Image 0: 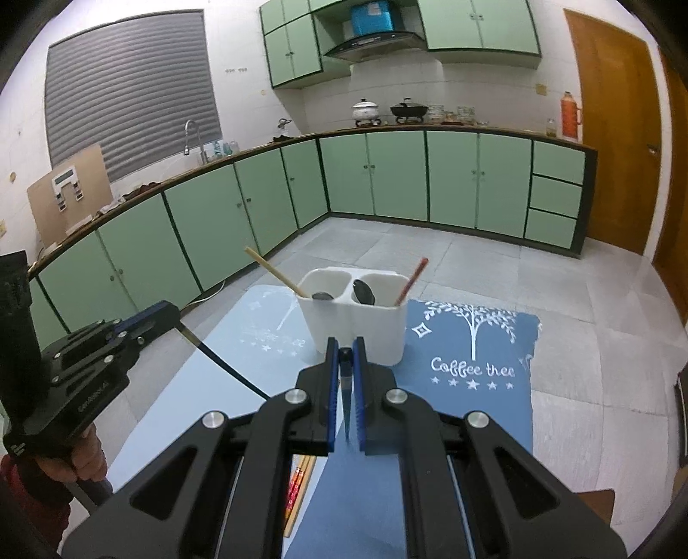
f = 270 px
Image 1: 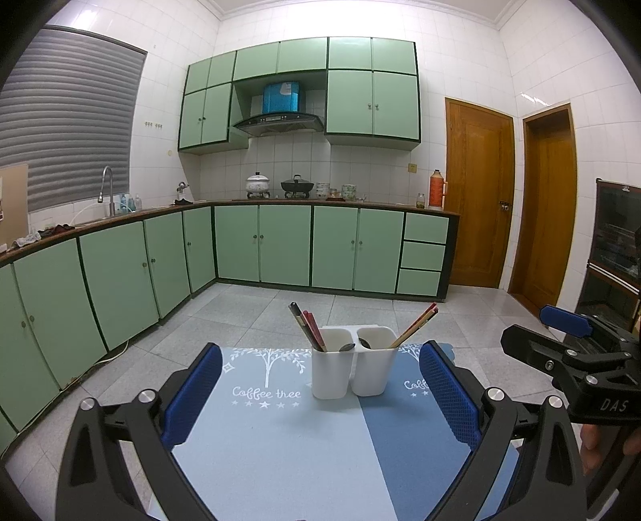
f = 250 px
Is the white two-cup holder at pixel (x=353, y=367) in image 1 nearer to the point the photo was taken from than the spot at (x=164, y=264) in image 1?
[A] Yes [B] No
A
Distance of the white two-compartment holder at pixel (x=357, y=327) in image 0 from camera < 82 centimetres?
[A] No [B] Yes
B
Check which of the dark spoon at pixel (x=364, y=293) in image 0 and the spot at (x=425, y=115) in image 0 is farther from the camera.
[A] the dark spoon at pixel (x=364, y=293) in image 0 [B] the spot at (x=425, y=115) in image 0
B
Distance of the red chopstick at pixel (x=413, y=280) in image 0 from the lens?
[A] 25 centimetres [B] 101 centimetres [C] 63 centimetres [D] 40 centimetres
A
